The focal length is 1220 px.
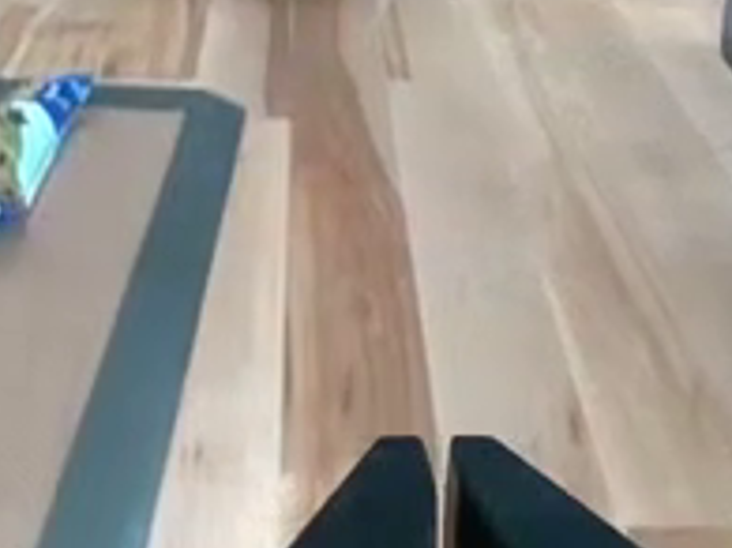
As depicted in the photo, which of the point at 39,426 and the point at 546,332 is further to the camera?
the point at 546,332

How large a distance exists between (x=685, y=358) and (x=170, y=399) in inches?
6.35

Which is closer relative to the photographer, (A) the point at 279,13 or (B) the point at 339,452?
(B) the point at 339,452

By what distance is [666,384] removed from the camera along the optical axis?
376mm

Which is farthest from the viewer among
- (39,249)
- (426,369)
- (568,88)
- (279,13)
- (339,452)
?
(279,13)

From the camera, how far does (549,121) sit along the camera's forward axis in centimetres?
54.4

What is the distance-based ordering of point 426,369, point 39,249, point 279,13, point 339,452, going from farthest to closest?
point 279,13, point 39,249, point 426,369, point 339,452

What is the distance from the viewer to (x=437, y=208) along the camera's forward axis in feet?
1.53

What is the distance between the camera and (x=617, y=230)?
46.0 centimetres

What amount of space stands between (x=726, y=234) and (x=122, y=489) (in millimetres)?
254

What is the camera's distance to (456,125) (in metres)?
0.53

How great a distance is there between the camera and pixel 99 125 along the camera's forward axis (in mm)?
514

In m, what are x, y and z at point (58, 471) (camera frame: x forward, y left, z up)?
(0.325, 0.083, -0.053)

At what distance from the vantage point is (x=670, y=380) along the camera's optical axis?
0.38 metres

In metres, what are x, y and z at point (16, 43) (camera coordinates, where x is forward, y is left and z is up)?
(0.592, 0.171, 0.113)

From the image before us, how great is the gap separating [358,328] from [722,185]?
0.609 feet

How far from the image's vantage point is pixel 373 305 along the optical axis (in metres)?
0.41

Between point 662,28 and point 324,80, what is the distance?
8.03 inches

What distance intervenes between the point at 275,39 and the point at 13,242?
23.0cm

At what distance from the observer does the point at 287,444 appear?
340 mm

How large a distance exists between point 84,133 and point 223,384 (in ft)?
0.61

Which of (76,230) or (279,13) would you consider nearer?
(76,230)

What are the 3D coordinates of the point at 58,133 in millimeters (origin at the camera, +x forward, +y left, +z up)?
(486, 124, 56)
